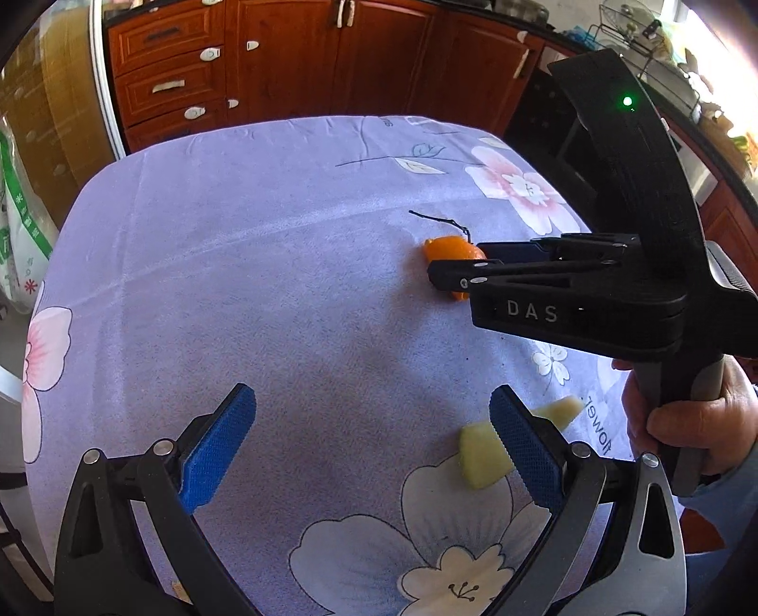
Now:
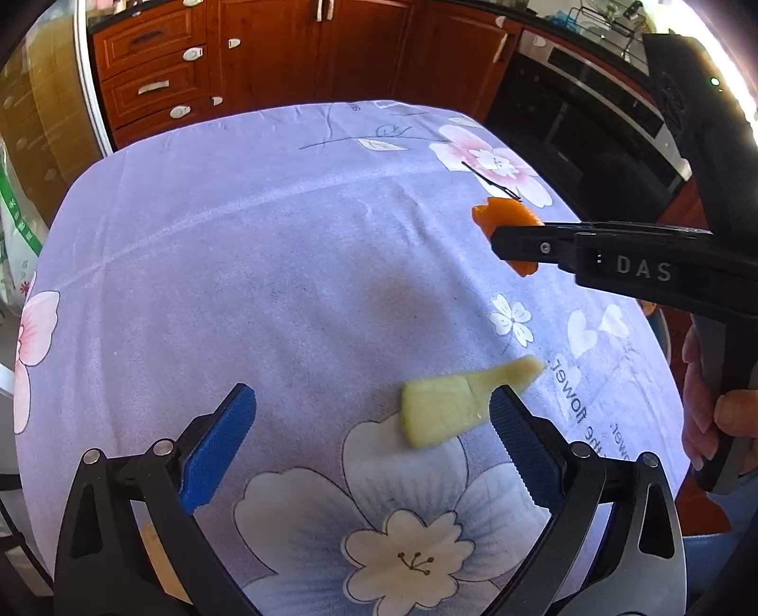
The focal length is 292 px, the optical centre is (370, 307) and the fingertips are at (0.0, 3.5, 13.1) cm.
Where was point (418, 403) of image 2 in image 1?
[474, 447]
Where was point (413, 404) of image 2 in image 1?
[469, 449]
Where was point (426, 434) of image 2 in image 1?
[481, 477]
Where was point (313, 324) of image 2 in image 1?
[368, 367]
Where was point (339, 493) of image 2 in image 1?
[399, 536]
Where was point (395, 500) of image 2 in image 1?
[449, 537]
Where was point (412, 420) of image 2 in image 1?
[469, 464]
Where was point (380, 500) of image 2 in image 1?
[435, 539]
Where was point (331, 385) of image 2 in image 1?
[389, 431]
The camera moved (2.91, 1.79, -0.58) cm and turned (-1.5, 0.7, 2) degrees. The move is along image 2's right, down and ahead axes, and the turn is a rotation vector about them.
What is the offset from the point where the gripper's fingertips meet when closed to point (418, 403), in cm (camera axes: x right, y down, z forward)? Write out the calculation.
In image 1: (474, 447)
Lens distortion: too large to triangulate
Estimated depth ≈ 13.5 cm
Right of the camera ≈ 2.3 cm
Down from the camera ≈ 4.6 cm
From the fingertips = (right, down, depth) - fingertips = (2.3, 4.6, 13.5) - (0.0, 3.5, 13.1) = (2.3, 1.1, 0.4) cm
Between the fingers? maybe
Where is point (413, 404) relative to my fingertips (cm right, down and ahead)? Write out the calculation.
In image 1: (469, 449)
Lens distortion: too large to triangulate
Estimated depth ≈ 13.4 cm
Right of the camera ≈ 2.1 cm
Down from the camera ≈ 4.7 cm
From the fingertips = (right, down, depth) - fingertips = (2.1, 4.7, 13.4) - (0.0, 3.5, 13.1) = (2.1, 1.2, 0.3) cm
Between the fingers? maybe
